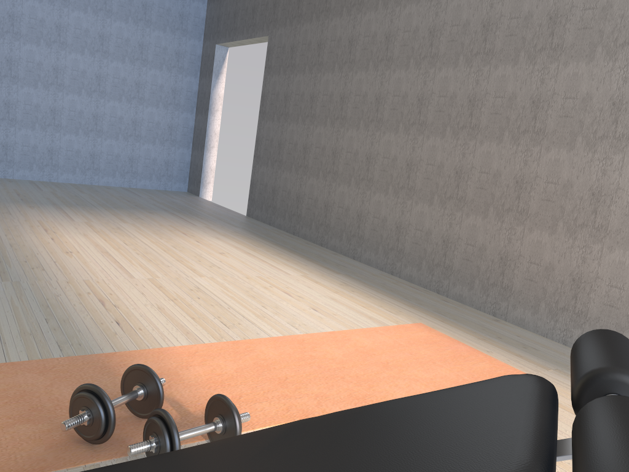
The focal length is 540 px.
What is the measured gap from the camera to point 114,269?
11.1 ft

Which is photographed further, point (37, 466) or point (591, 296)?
point (591, 296)

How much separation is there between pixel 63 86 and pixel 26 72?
43cm

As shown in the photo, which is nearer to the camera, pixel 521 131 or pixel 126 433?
pixel 126 433

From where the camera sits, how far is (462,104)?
12.6ft

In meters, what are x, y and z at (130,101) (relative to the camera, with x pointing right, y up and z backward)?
(-2.45, 1.79, -7.24)

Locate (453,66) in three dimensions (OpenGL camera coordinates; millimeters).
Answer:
(996, 1216, -3915)

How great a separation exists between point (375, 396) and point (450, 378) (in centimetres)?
47

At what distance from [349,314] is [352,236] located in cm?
172

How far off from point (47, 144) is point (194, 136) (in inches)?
75.4

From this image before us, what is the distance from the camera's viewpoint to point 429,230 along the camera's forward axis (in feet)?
13.3

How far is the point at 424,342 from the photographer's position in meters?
2.86

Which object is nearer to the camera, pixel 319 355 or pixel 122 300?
pixel 319 355

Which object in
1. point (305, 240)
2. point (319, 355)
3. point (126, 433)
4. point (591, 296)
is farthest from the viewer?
point (305, 240)

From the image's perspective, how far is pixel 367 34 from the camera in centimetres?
471

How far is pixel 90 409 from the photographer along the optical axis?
1.52m

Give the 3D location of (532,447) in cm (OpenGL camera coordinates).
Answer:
(20, -20, -50)

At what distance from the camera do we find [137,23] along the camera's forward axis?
23.2 feet

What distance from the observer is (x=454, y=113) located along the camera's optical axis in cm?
390

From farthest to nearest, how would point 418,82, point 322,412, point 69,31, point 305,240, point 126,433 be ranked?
point 69,31 → point 305,240 → point 418,82 → point 322,412 → point 126,433

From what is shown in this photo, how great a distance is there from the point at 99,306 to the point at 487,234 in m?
2.44

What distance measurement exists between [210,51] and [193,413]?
6.47 m

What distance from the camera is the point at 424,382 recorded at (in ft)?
7.70
